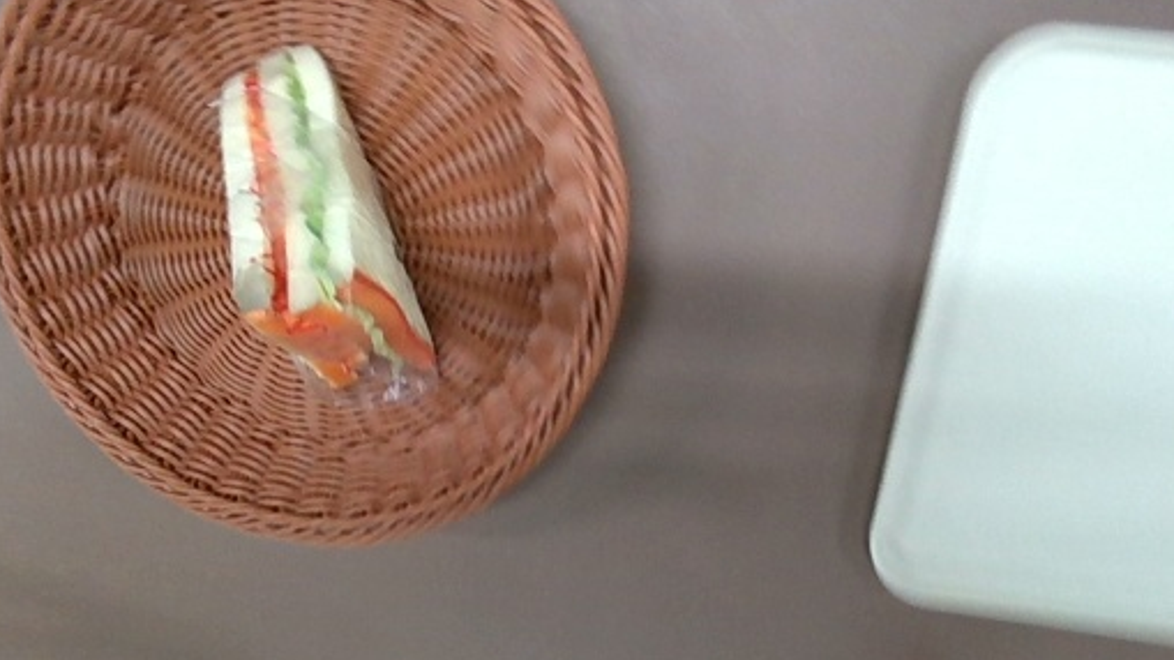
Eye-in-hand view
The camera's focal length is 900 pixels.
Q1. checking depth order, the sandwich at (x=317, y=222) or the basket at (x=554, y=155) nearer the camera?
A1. The sandwich

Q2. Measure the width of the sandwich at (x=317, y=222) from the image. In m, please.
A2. 0.062 m

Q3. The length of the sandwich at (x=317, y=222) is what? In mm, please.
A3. 152 mm

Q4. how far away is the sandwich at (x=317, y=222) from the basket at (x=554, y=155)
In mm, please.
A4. 112 mm

